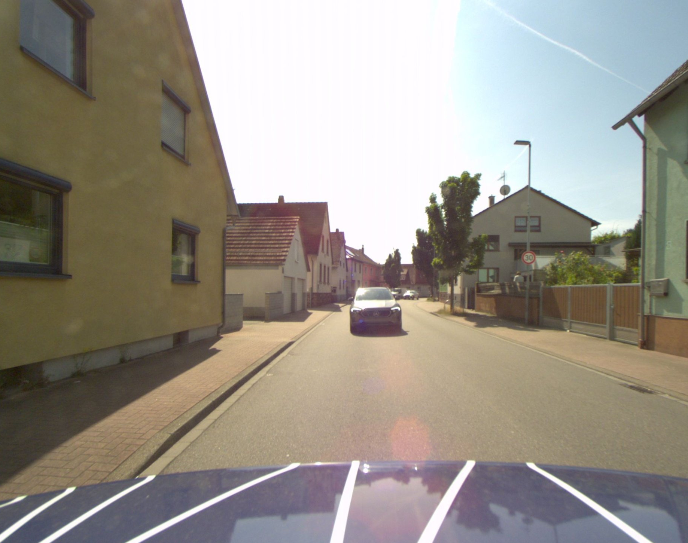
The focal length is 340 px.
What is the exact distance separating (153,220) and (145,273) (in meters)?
1.09

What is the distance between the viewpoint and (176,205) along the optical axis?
7887 mm

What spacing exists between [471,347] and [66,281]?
9.34 metres

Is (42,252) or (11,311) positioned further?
(42,252)

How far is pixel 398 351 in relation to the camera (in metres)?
9.00

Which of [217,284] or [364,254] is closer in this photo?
[217,284]

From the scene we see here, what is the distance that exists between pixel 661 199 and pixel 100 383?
40.6 feet

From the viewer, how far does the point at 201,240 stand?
29.4ft

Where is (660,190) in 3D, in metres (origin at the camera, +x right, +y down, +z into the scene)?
(7.68, -1.95, 8.09)

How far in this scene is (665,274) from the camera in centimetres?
781

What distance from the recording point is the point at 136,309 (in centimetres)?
651

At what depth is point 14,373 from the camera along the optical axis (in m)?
4.30

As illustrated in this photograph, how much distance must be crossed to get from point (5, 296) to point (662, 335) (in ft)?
40.0

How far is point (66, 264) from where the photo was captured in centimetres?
509

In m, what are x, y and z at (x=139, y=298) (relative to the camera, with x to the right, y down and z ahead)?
(-3.87, 0.53, 6.60)

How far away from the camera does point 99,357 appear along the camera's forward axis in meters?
5.61

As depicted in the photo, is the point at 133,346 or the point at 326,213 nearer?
the point at 133,346

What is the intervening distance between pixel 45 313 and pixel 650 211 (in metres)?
12.3

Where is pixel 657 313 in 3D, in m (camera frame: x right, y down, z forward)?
(7.67, 1.03, 7.98)

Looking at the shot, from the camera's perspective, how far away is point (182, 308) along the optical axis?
26.4 feet

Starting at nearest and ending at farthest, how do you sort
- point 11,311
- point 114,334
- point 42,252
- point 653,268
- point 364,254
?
point 11,311
point 42,252
point 114,334
point 653,268
point 364,254

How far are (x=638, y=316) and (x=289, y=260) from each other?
1509 centimetres

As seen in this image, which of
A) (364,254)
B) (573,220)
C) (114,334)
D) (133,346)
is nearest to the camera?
(114,334)
